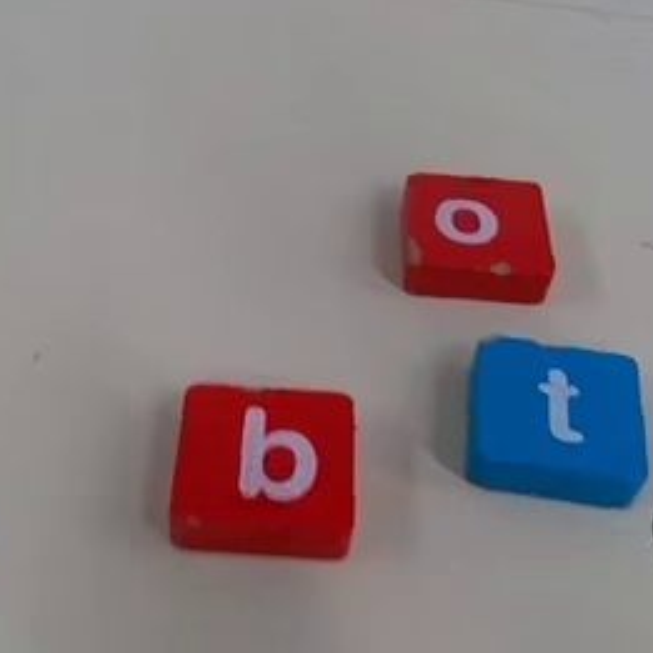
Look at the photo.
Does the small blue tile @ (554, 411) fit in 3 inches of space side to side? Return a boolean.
True
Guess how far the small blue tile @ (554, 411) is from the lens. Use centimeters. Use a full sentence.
Along the camera's viewing axis, the small blue tile @ (554, 411) is 18.5 centimeters out.
